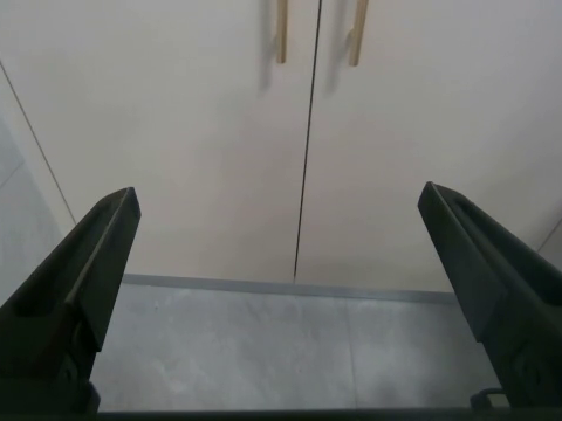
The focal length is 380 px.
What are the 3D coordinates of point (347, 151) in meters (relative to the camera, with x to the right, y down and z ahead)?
(0.089, -0.081, 0.529)

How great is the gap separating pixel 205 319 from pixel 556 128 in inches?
26.23

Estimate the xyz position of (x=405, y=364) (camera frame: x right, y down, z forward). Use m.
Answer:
(0.240, 0.299, 0.743)

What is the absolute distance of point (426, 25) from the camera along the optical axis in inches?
16.29

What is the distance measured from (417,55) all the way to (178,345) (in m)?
0.646

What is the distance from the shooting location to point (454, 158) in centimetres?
53.1

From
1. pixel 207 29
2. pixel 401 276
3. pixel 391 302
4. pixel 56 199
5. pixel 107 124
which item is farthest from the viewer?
pixel 391 302

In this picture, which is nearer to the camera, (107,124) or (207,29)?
(207,29)

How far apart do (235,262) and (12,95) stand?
43.6 cm

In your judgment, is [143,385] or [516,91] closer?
[516,91]

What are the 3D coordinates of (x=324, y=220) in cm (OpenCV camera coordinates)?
(6.9, 1.7, 62.0)

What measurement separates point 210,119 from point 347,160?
197 mm

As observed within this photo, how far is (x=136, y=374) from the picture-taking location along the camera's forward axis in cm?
69.2

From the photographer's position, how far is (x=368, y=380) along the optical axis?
71.8 centimetres

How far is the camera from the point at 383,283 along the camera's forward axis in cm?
72.8

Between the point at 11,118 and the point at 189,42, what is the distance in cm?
29.3

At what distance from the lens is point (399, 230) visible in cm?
63.1

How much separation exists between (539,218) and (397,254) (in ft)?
0.704

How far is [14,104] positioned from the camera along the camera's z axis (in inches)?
19.30

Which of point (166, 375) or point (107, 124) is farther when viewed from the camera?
point (166, 375)

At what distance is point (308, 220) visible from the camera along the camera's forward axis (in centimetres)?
62.2

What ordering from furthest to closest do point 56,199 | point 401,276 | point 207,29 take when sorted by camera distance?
point 401,276
point 56,199
point 207,29

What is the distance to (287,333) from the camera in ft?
2.534
